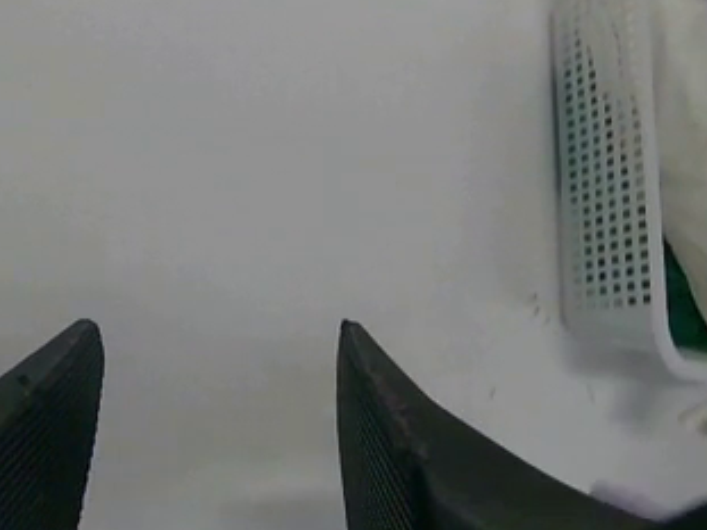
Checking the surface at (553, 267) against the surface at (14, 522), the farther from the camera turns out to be the surface at (553, 267).
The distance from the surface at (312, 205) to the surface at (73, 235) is 16.5 cm.
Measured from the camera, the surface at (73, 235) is 45.3 cm away.
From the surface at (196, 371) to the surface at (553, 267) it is 34.2 cm.
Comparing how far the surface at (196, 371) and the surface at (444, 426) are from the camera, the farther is the surface at (196, 371).
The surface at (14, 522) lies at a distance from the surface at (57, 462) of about 1.9 cm.
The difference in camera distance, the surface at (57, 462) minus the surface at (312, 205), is -45.4 cm.
